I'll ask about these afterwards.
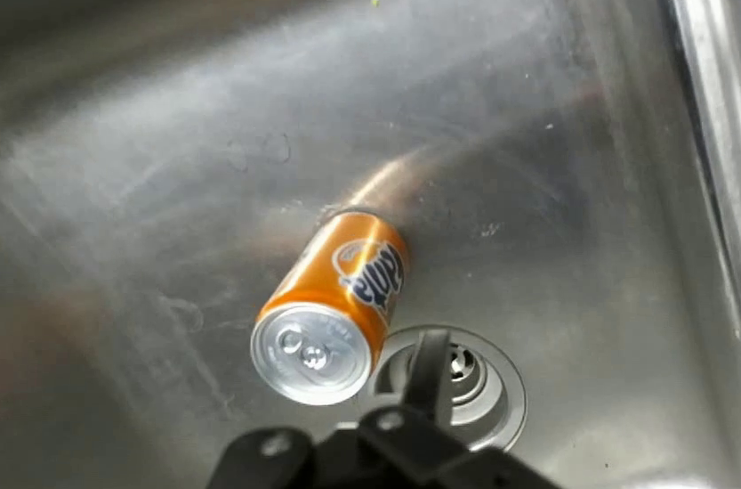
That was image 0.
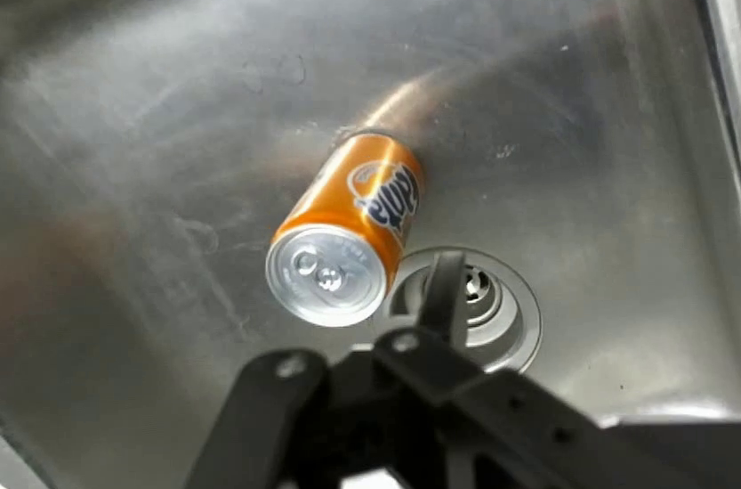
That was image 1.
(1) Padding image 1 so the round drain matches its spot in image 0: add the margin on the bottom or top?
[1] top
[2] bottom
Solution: 1
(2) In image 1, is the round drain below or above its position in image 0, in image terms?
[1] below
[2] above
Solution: 2
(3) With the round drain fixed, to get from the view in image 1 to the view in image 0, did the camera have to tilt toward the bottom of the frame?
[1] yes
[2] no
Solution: 2
